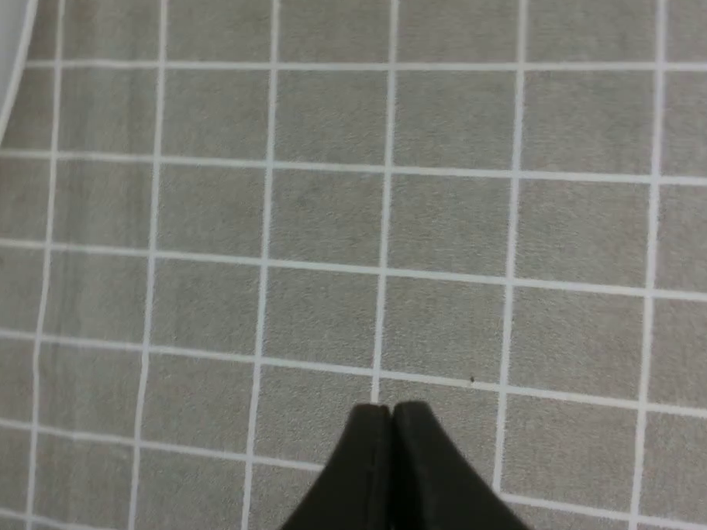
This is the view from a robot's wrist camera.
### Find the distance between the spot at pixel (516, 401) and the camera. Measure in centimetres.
About 26.3cm

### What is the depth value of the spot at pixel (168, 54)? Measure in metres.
About 0.296m

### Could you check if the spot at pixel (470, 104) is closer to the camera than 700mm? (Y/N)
Y

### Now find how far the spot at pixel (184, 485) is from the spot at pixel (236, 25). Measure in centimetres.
About 19.0cm

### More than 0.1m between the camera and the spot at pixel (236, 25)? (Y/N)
Y

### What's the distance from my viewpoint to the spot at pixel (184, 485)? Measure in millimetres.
About 290mm

